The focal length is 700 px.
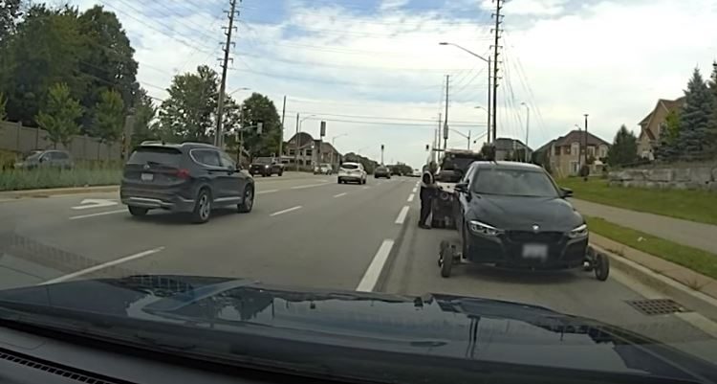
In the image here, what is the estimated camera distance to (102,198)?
2209cm

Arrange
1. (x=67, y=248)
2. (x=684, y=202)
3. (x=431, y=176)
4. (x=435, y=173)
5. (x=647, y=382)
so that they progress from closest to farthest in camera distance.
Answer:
(x=647, y=382) → (x=67, y=248) → (x=431, y=176) → (x=435, y=173) → (x=684, y=202)

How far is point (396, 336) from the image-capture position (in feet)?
10.8

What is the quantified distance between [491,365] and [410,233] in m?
12.9

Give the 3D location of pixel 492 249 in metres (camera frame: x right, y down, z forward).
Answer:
(1.81, 0.77, 9.39)

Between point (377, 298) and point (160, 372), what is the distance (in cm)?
196

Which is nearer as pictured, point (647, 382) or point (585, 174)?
point (647, 382)

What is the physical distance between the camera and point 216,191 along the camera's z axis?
16812mm

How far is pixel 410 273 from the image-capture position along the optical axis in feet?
33.3

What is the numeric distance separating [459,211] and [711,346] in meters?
6.12

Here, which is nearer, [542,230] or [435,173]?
[542,230]

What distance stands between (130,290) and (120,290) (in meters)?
0.06

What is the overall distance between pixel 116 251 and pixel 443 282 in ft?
17.2

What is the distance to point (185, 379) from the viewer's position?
2.86 metres

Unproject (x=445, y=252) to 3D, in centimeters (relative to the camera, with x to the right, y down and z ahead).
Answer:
(124, 86, 999)

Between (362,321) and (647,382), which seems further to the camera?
(362,321)

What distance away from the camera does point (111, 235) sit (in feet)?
42.8

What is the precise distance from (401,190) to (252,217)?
73.7 ft

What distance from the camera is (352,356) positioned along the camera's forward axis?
287cm

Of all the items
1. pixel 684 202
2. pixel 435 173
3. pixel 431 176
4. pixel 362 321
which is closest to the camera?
pixel 362 321

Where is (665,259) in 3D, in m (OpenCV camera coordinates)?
(4.98, 1.10, 11.28)

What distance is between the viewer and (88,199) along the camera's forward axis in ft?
70.2

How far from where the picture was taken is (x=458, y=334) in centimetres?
342
